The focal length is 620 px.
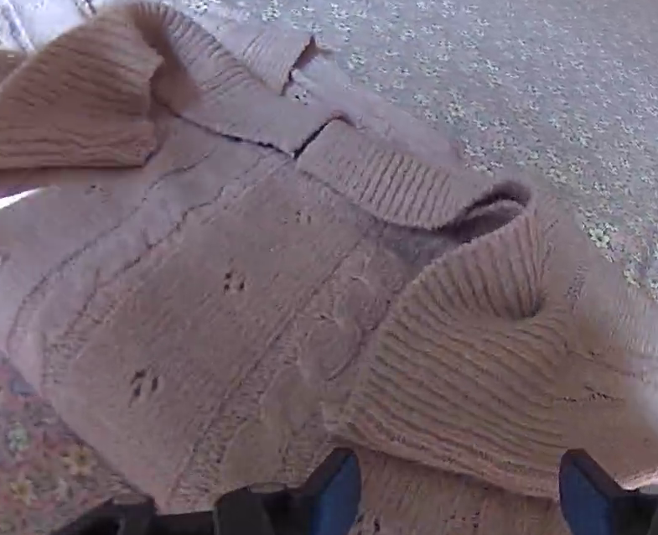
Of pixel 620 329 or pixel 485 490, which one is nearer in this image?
pixel 485 490

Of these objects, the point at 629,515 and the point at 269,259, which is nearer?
the point at 629,515

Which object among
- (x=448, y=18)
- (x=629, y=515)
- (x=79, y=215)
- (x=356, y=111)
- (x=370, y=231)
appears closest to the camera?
(x=629, y=515)

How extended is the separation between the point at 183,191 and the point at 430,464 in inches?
5.36

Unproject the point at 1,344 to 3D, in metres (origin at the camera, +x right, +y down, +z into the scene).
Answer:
(-0.110, 0.023, 0.186)

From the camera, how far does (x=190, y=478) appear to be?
0.571ft

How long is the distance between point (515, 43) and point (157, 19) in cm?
29.0

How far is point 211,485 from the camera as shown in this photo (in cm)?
17.4

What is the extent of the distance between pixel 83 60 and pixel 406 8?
0.923 ft

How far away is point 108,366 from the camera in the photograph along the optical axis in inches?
7.28

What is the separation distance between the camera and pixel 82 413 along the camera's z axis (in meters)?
0.18

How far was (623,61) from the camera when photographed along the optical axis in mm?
482

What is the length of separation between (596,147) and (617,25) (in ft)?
0.90

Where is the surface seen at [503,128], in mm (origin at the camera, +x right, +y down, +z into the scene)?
(100, -83, 351)

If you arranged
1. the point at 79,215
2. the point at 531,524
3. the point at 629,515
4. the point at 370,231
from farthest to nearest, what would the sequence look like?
1. the point at 370,231
2. the point at 79,215
3. the point at 531,524
4. the point at 629,515

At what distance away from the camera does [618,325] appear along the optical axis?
249mm

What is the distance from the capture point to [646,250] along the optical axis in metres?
0.30

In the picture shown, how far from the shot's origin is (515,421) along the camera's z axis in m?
0.19

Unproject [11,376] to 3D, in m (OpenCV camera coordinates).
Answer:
(-0.106, 0.033, 0.185)

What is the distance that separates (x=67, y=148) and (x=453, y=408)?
17.6cm

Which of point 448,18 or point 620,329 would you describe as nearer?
point 620,329

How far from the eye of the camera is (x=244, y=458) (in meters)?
0.18
